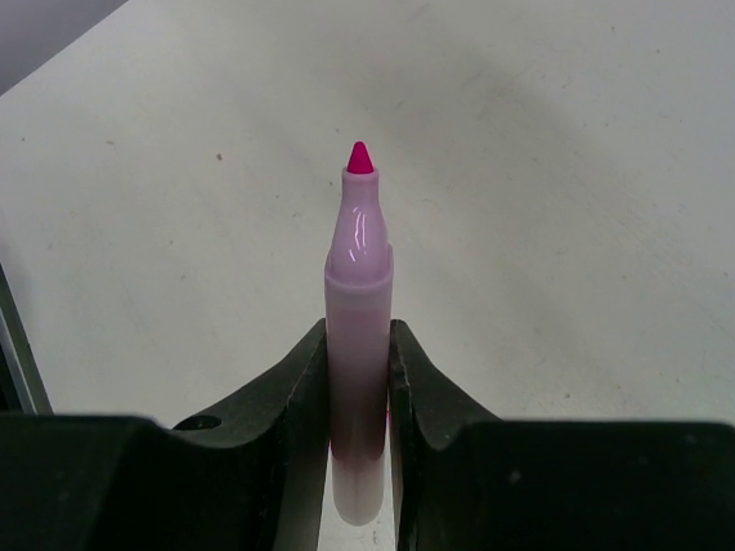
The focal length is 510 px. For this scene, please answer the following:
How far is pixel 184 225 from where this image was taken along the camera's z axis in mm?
402

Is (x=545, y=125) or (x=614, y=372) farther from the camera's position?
(x=545, y=125)

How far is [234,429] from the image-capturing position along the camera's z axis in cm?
7.2

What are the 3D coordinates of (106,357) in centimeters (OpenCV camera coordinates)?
(-19.4, 6.1, 37.9)

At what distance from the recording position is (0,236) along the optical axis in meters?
0.454

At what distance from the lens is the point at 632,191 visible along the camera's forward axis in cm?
31.4

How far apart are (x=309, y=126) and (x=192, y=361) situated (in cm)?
19.9

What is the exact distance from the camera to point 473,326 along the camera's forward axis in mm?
312

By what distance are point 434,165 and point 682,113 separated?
0.167m

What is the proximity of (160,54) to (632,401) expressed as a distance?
49.1 cm

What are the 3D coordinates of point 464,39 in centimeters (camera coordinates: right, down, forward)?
(7.6, -18.5, 39.2)

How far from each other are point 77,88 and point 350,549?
19.09 inches

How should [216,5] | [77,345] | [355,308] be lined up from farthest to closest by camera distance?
1. [216,5]
2. [77,345]
3. [355,308]

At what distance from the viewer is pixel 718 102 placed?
319 mm

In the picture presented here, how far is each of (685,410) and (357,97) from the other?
1.020 feet

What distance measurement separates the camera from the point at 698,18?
34.4 centimetres

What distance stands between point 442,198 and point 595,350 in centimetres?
14.0

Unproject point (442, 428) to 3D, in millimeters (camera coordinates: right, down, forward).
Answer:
(11, 22, 73)

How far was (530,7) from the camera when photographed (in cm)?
38.5

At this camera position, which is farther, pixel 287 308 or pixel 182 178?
pixel 182 178

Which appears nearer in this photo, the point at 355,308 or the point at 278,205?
the point at 355,308

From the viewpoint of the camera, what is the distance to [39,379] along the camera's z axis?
391 millimetres

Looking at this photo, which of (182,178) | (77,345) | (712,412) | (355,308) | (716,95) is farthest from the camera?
(182,178)
